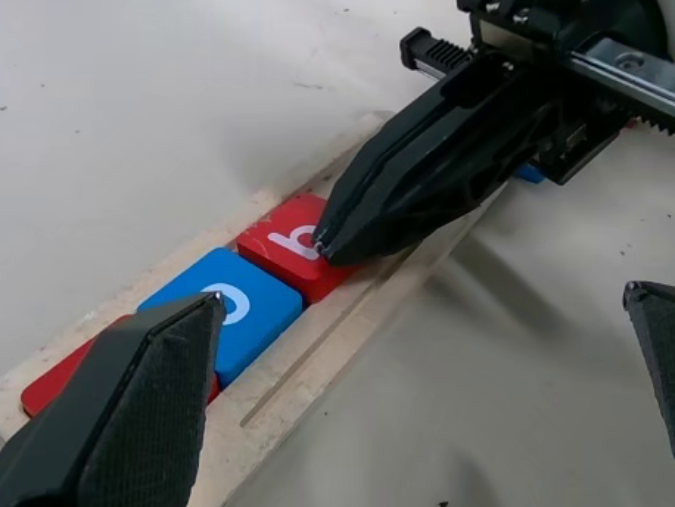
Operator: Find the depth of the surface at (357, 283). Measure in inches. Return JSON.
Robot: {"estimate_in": 6.6}
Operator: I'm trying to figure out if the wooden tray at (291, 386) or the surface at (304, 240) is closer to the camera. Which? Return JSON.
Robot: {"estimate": "wooden tray at (291, 386)"}
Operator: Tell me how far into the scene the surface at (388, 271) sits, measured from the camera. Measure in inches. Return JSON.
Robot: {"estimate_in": 6.7}
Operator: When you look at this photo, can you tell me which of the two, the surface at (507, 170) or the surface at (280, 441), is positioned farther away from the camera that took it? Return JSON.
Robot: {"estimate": "surface at (507, 170)"}
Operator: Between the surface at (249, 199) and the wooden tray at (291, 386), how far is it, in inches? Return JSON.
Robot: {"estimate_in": 2.9}
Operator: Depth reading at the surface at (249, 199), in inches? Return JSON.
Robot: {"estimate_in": 7.7}
